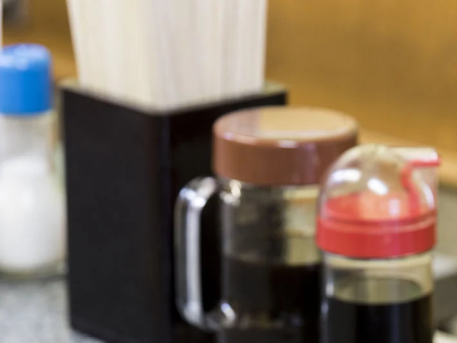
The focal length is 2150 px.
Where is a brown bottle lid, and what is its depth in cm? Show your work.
Position in the image: (280, 145)
Endpoints: (212, 153), (356, 135)
Size in pixels = √((356 - 212)² + (153 - 135)²) = 145 px
Real size ≈ 7.2 cm
Depth = focal length × real size / size in pixels = 2150 × 7.2 / 145 = 106.8 cm
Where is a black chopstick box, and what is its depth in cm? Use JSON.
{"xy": [137, 216], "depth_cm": 113.2}
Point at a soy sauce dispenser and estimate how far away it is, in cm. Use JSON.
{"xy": [377, 291], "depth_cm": 104.5}
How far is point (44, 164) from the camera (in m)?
1.264
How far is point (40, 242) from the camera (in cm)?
128.0
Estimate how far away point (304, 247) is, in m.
1.092
